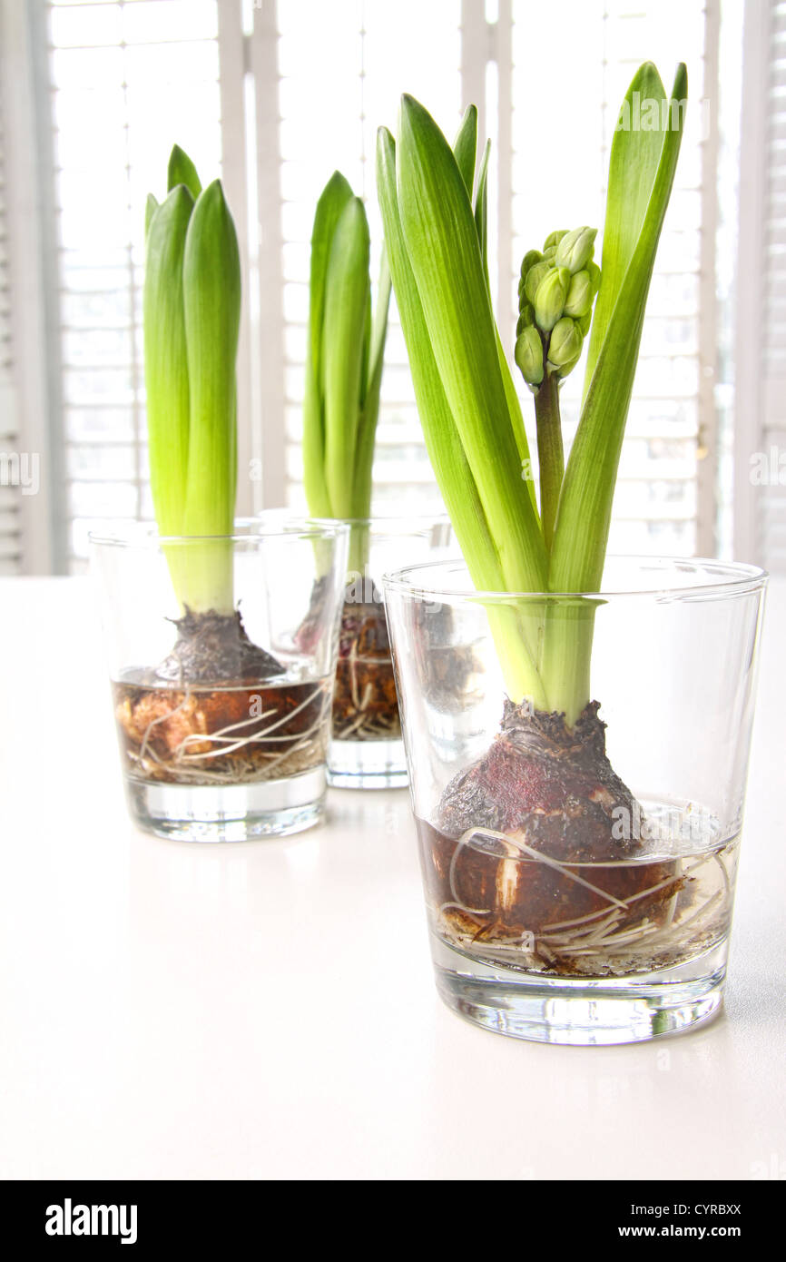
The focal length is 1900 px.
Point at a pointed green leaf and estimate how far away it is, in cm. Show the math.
Location: (448, 440)
Edges: (378, 133), (519, 698)
Size in the image = √((519 − 378)² + (698 − 133)²) = 582 px
True size ≈ 13.0 cm
Depth = focal length × true size ÷ size in the image = 1900 × 13.0 ÷ 582 = 42.4 cm
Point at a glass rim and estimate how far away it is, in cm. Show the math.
Location: (723, 587)
Edges: (382, 583), (769, 576)
Size in the image = √((769 − 382)² + (583 − 576)²) = 387 px
True size ≈ 8.3 cm
Depth = focal length × true size ÷ size in the image = 1900 × 8.3 ÷ 387 = 40.7 cm
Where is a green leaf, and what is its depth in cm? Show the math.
Location: (608, 381)
Edges: (568, 719), (653, 68)
Size in the image = √((653 − 568)² + (719 − 68)²) = 657 px
True size ≈ 14.1 cm
Depth = focal length × true size ÷ size in the image = 1900 × 14.1 ÷ 657 = 40.8 cm
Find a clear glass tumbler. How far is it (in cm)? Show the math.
Location: (582, 796)
Edges: (578, 1042), (608, 562)
Size in the image = √((608 − 578)² + (1042 − 562)²) = 481 px
True size ≈ 10.2 cm
Depth = focal length × true size ÷ size in the image = 1900 × 10.2 ÷ 481 = 40.3 cm
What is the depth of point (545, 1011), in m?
0.403
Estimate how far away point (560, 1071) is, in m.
0.394
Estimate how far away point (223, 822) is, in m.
0.546
